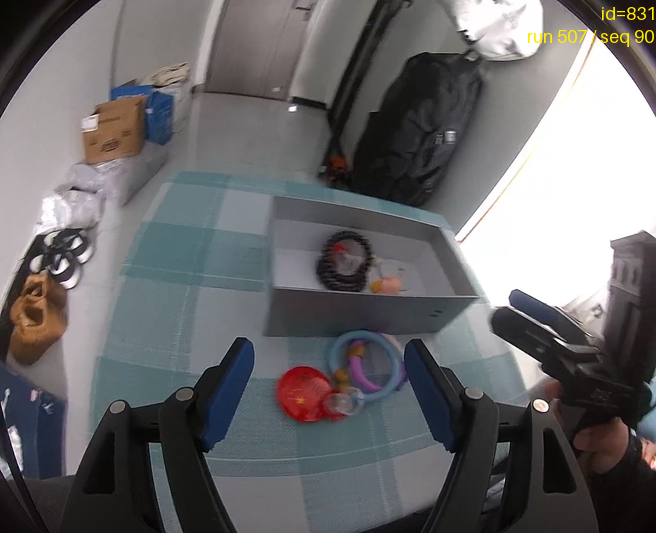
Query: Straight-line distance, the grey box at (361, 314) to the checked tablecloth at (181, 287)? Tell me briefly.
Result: Best guess: 5.8 in.
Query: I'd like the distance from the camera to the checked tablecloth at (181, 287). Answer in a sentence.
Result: The depth is 7.2 in.
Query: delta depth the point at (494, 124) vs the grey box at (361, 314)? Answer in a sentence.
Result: The gap is 7.2 in.
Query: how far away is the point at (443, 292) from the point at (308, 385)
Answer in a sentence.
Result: My estimate is 6.5 in.
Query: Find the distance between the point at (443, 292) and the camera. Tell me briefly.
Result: 9.6 in.
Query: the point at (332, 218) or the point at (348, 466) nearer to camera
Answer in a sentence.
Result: The closer one is the point at (348, 466).
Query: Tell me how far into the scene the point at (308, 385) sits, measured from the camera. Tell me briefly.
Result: 6.6 in or so.
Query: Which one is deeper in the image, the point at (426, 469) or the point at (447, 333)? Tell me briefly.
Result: The point at (447, 333).
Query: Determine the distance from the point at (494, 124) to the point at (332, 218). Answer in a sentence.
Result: It's about 17.8 in.
